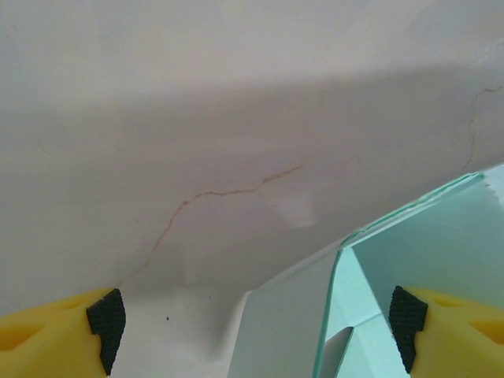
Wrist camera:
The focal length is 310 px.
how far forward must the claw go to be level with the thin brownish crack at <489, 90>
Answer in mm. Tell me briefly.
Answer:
About 191 millimetres along the axis.
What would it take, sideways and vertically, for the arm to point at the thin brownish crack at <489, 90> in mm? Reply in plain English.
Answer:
189 millimetres to the right and 36 millimetres up in the tool frame.
